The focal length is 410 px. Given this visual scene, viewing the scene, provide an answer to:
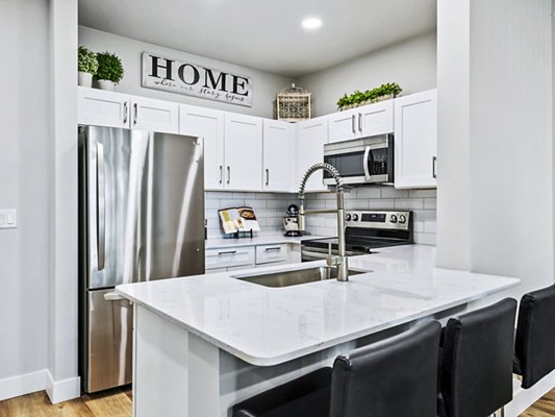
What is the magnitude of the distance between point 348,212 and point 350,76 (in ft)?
4.56

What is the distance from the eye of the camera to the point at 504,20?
221cm

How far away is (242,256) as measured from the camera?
3508 mm

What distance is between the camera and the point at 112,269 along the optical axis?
2628 millimetres

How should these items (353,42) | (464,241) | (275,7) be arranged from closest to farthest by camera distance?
(464,241)
(275,7)
(353,42)

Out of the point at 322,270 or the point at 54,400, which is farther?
the point at 54,400

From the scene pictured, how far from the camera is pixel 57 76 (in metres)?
2.58

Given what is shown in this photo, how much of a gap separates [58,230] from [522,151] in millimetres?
2851

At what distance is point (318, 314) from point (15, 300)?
230cm

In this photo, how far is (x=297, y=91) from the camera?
443 cm

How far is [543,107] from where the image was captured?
2609 millimetres

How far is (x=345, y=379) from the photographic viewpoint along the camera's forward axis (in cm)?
89

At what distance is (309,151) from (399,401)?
10.6ft

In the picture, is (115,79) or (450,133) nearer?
(450,133)

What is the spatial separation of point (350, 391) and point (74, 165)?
7.78 feet

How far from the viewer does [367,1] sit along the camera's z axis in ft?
9.63

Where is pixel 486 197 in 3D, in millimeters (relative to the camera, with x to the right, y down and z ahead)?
(1065, -56, 2056)

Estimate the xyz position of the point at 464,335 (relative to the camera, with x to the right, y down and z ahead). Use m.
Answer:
(0.58, 0.39, 1.24)

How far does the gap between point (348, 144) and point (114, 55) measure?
2.07 metres

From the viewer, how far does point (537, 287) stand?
254cm

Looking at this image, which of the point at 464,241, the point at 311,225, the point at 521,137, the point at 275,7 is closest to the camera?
the point at 464,241

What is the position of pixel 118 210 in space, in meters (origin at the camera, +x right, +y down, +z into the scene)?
(-1.02, 0.01, 2.63)

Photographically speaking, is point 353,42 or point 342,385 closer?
point 342,385
